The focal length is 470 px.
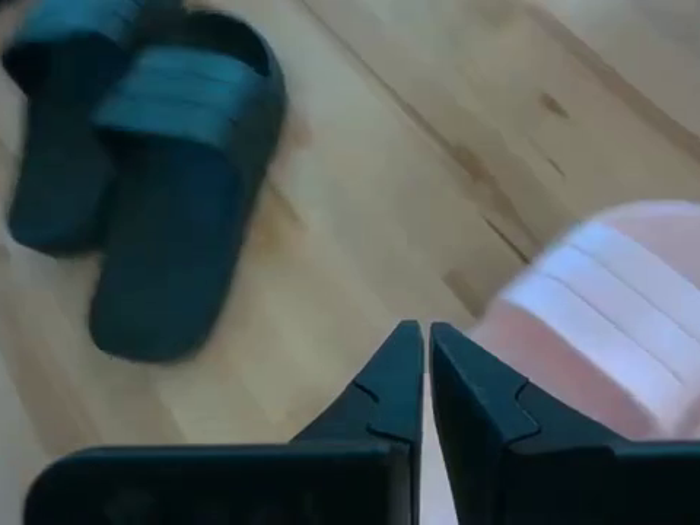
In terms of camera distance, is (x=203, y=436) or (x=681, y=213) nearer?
(x=681, y=213)

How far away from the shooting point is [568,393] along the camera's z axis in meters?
0.206

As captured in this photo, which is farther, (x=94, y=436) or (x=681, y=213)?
(x=94, y=436)

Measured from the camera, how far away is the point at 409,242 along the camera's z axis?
0.288m

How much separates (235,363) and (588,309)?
0.647ft

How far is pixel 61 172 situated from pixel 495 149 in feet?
0.919

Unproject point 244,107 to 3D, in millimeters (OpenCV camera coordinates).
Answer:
(-63, -93, 292)

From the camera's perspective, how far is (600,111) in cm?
28.8

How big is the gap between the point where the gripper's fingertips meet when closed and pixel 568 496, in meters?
0.063

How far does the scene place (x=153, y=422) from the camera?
28.8 centimetres

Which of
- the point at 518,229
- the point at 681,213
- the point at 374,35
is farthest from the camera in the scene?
the point at 374,35

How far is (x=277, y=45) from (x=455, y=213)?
18.4 cm

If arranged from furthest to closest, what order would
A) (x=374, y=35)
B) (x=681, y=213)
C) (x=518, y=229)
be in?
(x=374, y=35), (x=518, y=229), (x=681, y=213)

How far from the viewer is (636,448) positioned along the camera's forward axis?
3.6 cm

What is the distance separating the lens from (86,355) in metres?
0.311

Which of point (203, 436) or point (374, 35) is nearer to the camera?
point (203, 436)

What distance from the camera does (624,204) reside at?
26.9 centimetres

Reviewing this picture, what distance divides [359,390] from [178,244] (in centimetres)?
25.0

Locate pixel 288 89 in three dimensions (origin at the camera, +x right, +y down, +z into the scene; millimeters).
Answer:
(-43, -121, 338)

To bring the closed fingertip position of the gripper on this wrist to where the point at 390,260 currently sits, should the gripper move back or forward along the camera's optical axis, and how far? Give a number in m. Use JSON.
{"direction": "forward", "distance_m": 0.180}

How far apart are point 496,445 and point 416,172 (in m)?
0.252

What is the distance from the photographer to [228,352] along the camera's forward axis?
0.291m

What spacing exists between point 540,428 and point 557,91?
0.293m

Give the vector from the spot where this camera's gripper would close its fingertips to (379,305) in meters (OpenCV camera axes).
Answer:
(-0.002, 0.006, 0.173)

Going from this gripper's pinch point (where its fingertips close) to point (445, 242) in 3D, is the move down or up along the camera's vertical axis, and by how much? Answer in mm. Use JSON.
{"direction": "up", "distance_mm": 31}

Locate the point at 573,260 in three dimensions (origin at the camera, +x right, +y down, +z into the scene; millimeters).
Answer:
(108, -1, 221)

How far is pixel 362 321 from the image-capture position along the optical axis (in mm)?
281
